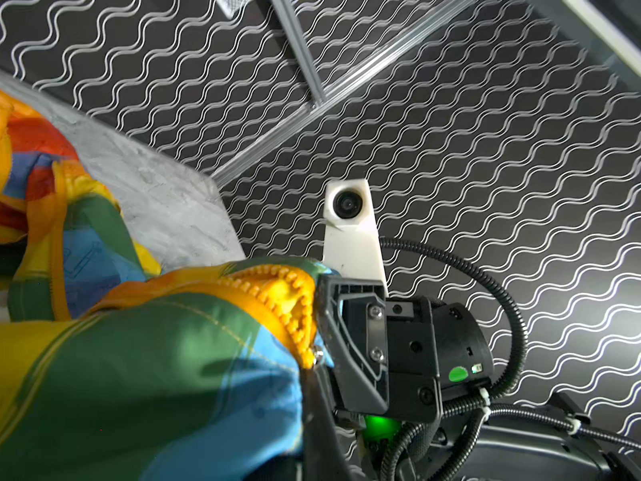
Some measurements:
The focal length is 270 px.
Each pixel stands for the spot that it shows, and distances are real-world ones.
direct distance pixel column 158, row 22–pixel column 396, row 58	58.1 cm
direct distance pixel column 302, row 122–pixel column 301, row 121	0.5 cm
direct distance pixel column 308, row 320–pixel column 377, row 366	6.0 cm
pixel column 302, row 122 depth	75.2 cm
